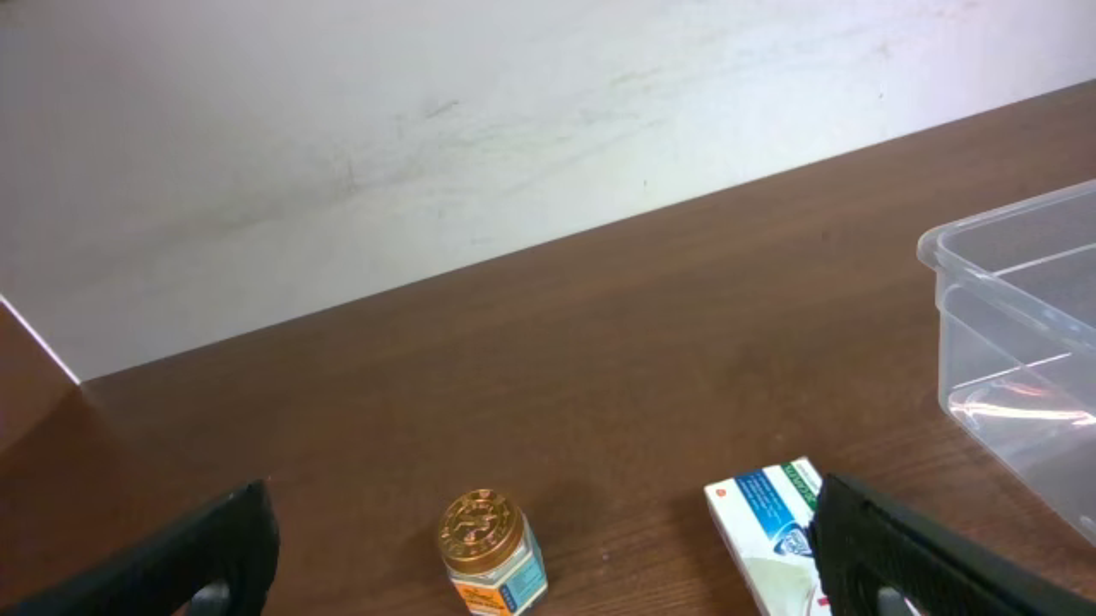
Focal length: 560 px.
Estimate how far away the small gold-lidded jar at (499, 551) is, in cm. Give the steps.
Physical size: about 4.0 cm
Opposite edges: (448, 574), (533, 536)
Size in the image = sqrt((533 - 448)^2 + (574 - 536)^2) = 93 px
Distance from the camera = focal length * physical size / size in the image = 560 * 4.0 / 93 = 24.1 cm
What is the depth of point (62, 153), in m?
0.530
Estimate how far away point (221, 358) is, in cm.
60.0
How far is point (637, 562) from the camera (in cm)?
26.8
